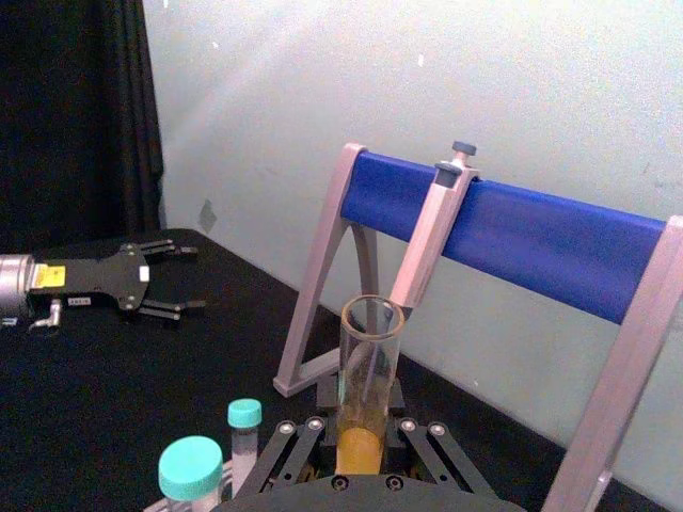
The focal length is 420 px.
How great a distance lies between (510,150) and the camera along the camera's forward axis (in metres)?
0.413

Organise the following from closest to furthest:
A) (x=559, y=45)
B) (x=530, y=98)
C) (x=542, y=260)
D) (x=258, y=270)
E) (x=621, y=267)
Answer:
(x=621, y=267), (x=542, y=260), (x=559, y=45), (x=530, y=98), (x=258, y=270)

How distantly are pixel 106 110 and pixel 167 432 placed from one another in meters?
0.771

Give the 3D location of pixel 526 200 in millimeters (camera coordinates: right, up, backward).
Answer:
(136, 41, -304)

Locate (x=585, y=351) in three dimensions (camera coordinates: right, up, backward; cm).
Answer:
(24.0, -9.3, -40.5)

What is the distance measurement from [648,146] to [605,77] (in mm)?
67

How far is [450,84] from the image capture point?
44.1cm

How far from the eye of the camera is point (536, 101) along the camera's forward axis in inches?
15.23

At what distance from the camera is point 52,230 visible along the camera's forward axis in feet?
2.948

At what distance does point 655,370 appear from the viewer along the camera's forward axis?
36.4 centimetres

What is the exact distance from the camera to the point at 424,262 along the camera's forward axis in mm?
330

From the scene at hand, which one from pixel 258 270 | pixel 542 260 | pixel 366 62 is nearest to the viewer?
pixel 542 260

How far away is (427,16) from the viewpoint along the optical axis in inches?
17.43

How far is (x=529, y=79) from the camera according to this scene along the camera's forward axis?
38.6 centimetres

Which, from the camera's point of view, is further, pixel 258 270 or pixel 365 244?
pixel 258 270

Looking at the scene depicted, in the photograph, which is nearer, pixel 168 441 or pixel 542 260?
pixel 542 260

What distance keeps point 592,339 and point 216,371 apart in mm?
403

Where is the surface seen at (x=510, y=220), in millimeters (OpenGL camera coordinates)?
(127, 27, -310)

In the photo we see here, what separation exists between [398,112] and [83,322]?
1.618 feet

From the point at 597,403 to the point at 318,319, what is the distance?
16.19 inches

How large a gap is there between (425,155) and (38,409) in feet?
1.599

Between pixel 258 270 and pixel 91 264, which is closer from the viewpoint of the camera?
pixel 91 264

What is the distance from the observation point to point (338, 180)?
42.1 cm
